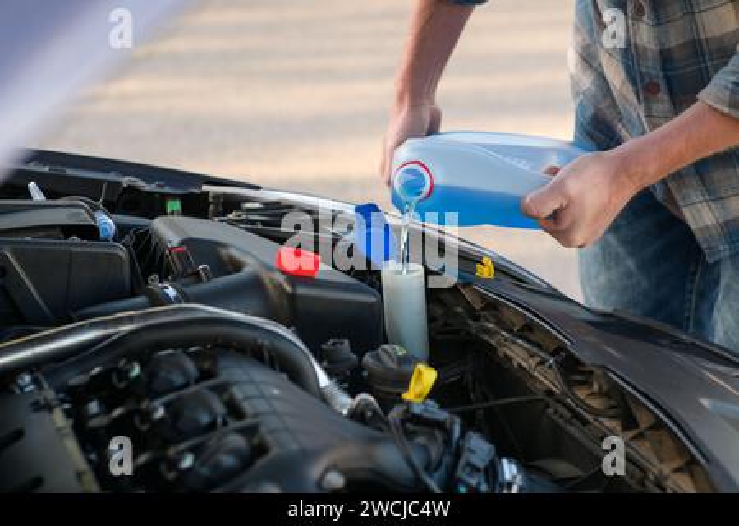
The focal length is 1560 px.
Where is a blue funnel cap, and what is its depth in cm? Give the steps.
Position in the image: (373, 234)
Edges: (362, 204), (381, 267)
Span in pixels = sqrt((381 - 362)^2 + (267 - 204)^2) = 66 px
Actual span: about 7.4 cm
Depth = focal length * actual span / span in pixels = 1560 * 7.4 / 66 = 174.9 cm
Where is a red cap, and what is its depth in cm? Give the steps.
Position in the image: (298, 262)
Edges: (278, 257), (317, 267)
Span in pixels = sqrt((317 - 278)^2 + (267 - 257)^2) = 40 px
Actual span: about 4.2 cm
Depth = focal length * actual span / span in pixels = 1560 * 4.2 / 40 = 163.8 cm
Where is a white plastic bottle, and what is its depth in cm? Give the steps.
Position in the image: (475, 175)
Edges: (393, 181), (585, 152)
Span in pixels = sqrt((585 - 393)^2 + (181 - 152)^2) = 194 px
Actual span: about 22.7 cm
Depth = focal length * actual span / span in pixels = 1560 * 22.7 / 194 = 182.5 cm
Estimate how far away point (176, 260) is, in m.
1.676
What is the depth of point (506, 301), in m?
1.693
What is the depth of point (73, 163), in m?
2.094
